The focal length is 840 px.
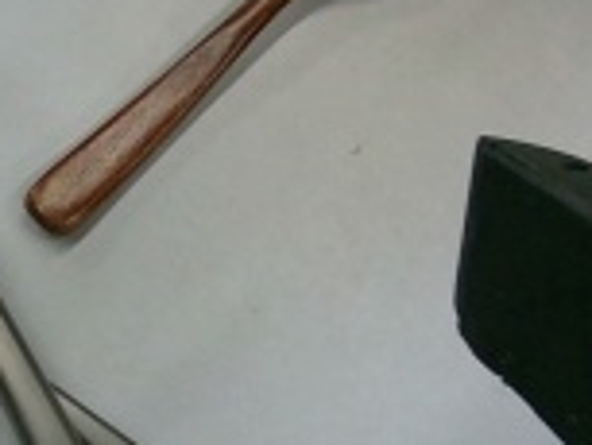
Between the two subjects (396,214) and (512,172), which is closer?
(512,172)

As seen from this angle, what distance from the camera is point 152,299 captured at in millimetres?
208

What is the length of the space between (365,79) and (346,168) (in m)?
0.031

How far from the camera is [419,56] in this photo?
262mm

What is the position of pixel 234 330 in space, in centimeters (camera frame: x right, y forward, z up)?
(-1.6, 21.2, -2.6)

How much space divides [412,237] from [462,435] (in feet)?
0.163

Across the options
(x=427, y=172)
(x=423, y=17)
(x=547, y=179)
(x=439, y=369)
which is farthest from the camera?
(x=423, y=17)

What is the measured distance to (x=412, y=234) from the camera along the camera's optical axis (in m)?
0.237

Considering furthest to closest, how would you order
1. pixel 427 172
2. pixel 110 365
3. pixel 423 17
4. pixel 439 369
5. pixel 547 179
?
1. pixel 423 17
2. pixel 427 172
3. pixel 439 369
4. pixel 110 365
5. pixel 547 179

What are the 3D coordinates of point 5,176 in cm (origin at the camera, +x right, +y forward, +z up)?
(-7.4, 20.8, 1.1)

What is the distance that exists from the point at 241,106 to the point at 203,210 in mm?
35

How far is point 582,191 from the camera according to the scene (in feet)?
0.297

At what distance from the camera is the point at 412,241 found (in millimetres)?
236

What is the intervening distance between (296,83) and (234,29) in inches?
0.95

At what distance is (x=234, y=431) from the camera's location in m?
0.203

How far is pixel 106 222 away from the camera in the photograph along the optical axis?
21.2 cm

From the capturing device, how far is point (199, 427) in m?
0.201

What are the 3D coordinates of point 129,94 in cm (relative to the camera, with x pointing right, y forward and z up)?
(-4.6, 22.8, 3.5)

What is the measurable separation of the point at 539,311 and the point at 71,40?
170 millimetres

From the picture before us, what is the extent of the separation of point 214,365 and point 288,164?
0.059 metres

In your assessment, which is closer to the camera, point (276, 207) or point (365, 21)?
point (276, 207)

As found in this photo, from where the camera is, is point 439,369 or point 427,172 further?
point 427,172

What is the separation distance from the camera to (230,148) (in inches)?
9.10
